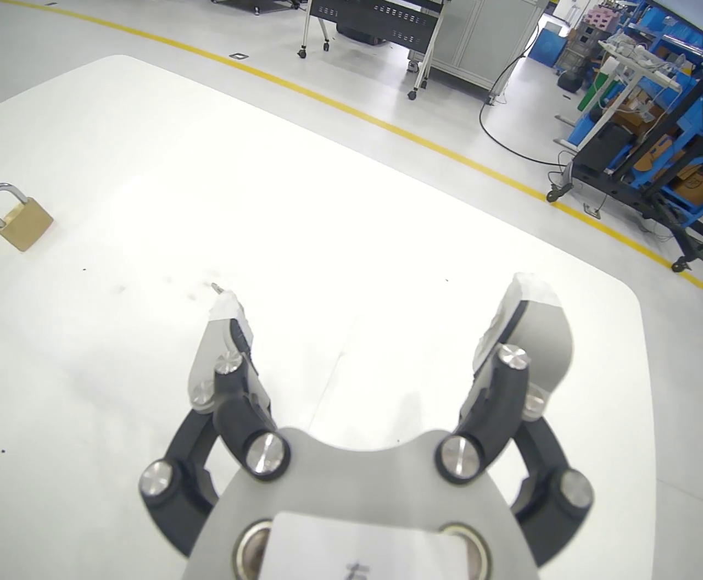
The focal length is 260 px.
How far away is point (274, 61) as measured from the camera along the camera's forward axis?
2.267m

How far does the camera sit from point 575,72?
3760 millimetres

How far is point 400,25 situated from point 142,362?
111.51 inches

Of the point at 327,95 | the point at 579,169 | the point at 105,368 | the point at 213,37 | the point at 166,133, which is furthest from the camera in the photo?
the point at 213,37

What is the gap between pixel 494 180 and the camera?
1.786 m

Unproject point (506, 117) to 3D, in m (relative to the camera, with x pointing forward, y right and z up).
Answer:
(2.484, 1.428, 1.549)

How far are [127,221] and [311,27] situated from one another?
4.033 metres

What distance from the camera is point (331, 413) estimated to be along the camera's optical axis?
0.210 meters

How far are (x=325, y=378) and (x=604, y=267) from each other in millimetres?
1918

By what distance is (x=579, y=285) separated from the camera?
0.342m

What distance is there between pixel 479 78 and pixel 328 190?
120.38 inches

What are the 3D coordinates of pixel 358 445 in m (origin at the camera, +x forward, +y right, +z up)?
(0.203, 0.000, -0.132)

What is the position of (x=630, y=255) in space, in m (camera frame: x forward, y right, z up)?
(1.599, 1.736, 0.138)

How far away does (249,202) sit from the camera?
0.310 metres

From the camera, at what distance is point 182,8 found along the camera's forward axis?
9.132 feet

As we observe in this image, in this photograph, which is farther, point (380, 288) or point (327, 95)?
point (327, 95)

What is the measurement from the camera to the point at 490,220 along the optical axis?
37.6 cm

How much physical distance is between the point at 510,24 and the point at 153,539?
336.0 centimetres

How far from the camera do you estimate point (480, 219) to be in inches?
14.67

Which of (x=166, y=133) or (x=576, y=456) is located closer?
(x=576, y=456)

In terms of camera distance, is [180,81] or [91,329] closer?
[91,329]

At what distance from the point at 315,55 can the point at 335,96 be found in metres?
0.912

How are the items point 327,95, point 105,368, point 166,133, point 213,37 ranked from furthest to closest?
point 213,37 → point 327,95 → point 166,133 → point 105,368
